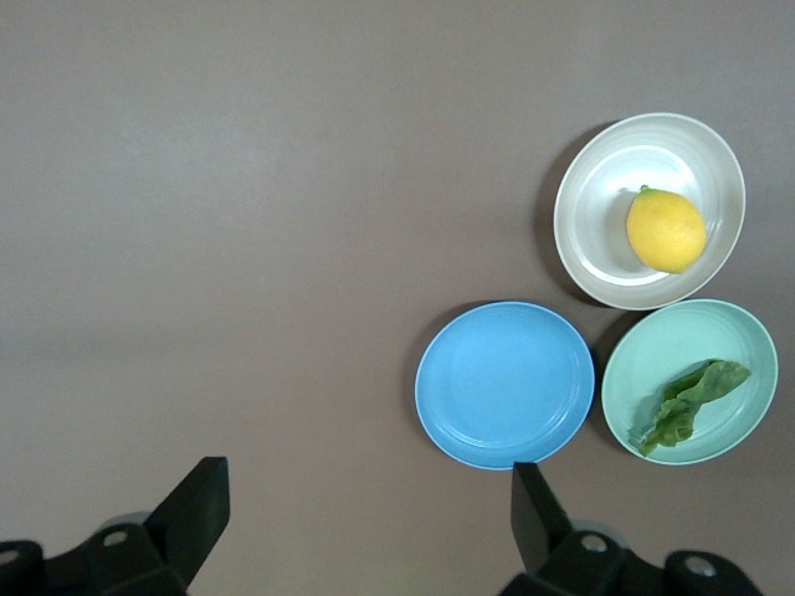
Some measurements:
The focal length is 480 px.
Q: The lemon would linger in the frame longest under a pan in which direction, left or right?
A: Right
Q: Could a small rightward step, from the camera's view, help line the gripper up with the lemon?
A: Yes
